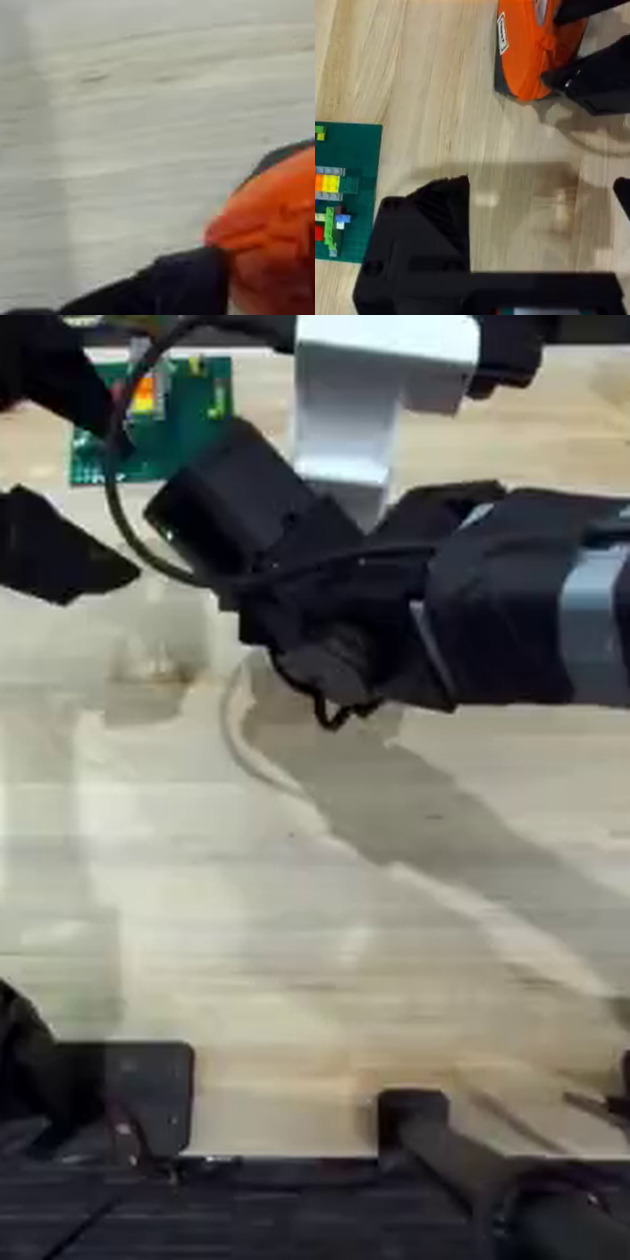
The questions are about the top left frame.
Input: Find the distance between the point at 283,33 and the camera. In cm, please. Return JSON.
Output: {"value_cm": 30}
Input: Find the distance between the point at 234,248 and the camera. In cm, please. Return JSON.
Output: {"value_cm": 20}
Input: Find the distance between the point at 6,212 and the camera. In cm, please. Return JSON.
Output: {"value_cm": 31}
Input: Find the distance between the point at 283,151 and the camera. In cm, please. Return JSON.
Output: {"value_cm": 27}
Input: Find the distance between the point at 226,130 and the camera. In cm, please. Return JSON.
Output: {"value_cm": 29}
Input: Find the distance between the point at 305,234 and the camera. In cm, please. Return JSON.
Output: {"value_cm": 19}
